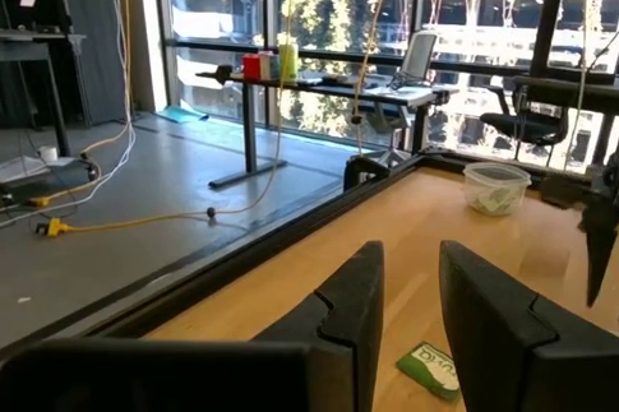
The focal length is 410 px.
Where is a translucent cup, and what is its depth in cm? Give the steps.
Location: (498, 188)
Endpoints: (465, 189), (526, 189)
Span in pixels = 526 - 465 = 61 px
Actual span: about 8.8 cm
Distance from the camera = focal length * actual span / span in pixels = 410 * 8.8 / 61 = 59.1 cm
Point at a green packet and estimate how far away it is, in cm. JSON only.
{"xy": [430, 370], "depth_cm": 32.8}
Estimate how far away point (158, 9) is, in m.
4.31
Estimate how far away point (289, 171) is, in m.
3.24
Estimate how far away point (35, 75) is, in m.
3.35
